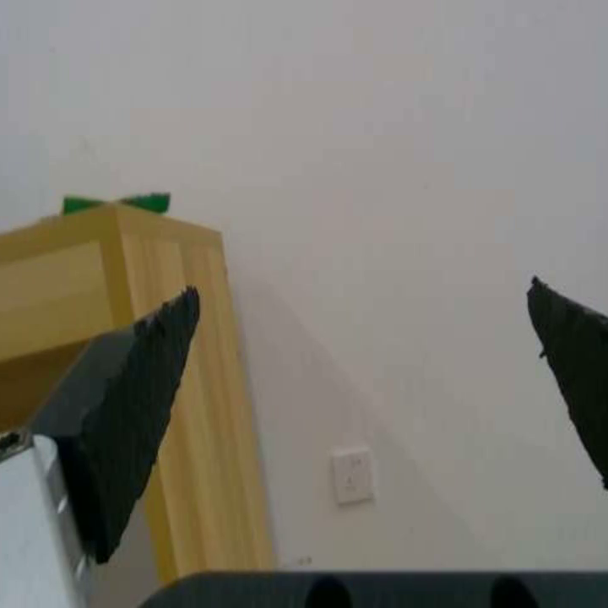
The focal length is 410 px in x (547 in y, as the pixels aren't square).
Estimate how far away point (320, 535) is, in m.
0.918
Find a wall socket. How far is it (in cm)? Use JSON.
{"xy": [353, 484], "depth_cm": 90.8}
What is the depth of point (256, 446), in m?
0.912
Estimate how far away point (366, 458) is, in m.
0.904
